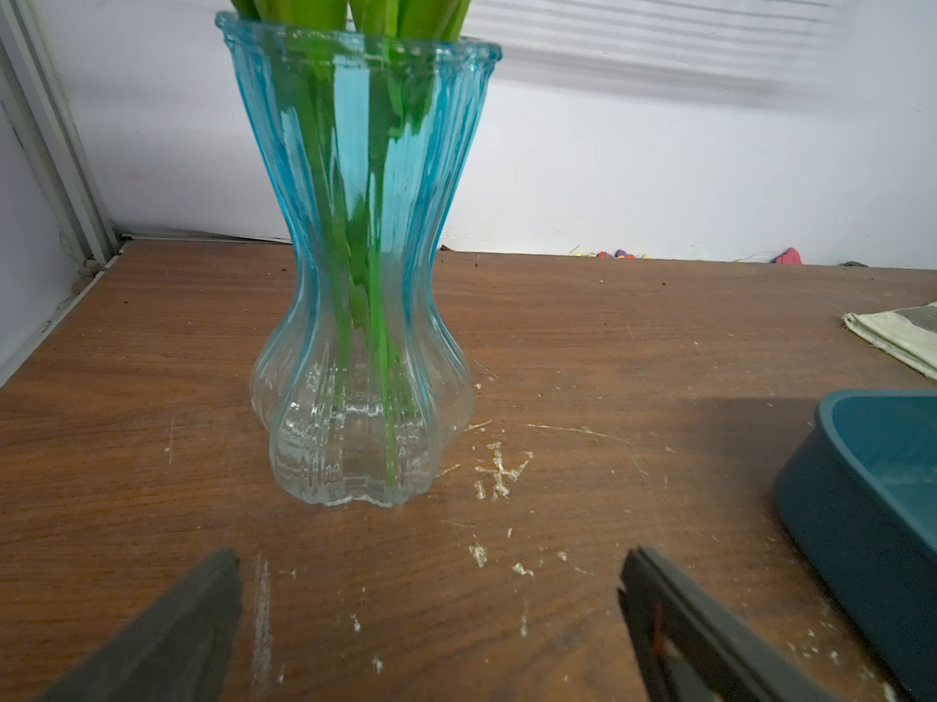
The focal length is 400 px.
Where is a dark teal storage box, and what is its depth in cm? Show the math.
Location: (880, 489)
Opposite edges: (881, 390), (881, 657)
Size in pixels = 657 - 390 = 267 px
Actual size ≈ 13.2 cm
Depth = focal length * actual size / size in pixels = 400 * 13.2 / 267 = 19.8 cm
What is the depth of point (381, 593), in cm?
18.5
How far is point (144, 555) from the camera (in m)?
0.186
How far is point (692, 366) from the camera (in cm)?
34.2
